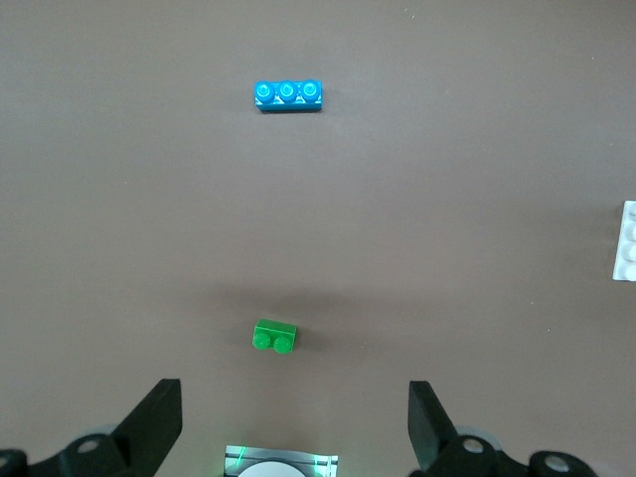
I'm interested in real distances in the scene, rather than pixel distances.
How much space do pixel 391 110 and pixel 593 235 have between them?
0.378 metres

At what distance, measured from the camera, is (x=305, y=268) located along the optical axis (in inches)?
24.22

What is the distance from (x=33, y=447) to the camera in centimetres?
66.2

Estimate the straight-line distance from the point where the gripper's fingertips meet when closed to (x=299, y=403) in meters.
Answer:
0.528

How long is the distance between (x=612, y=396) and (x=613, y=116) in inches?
17.98

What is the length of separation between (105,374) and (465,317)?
23.85 inches

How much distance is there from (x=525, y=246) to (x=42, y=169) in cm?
76.8

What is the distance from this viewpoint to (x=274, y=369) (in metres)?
0.640

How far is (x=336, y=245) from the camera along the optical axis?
0.610 metres

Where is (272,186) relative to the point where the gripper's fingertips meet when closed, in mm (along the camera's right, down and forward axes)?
(-64, -150, 433)

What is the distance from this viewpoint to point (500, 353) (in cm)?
63.4

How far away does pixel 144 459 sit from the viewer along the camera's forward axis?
0.120 meters

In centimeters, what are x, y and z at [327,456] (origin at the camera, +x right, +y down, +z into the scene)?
(1.1, 37.0, 66.2)

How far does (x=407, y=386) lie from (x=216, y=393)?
323 mm

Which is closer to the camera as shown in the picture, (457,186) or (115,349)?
(457,186)

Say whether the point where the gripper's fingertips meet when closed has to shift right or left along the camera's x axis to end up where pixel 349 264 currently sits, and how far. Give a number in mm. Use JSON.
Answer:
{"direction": "right", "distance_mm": 55}

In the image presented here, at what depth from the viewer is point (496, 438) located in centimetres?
65.6

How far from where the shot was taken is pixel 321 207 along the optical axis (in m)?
0.601

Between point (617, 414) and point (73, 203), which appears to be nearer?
point (73, 203)

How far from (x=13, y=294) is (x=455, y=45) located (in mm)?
798

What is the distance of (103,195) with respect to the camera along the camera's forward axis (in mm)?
599

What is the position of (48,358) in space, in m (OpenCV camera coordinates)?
(-0.456, 0.193, 0.638)

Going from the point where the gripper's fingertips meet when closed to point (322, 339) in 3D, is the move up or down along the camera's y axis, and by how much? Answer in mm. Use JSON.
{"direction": "down", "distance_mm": 96}

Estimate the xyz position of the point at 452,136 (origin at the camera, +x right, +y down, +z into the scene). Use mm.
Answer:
(201, -162, 585)
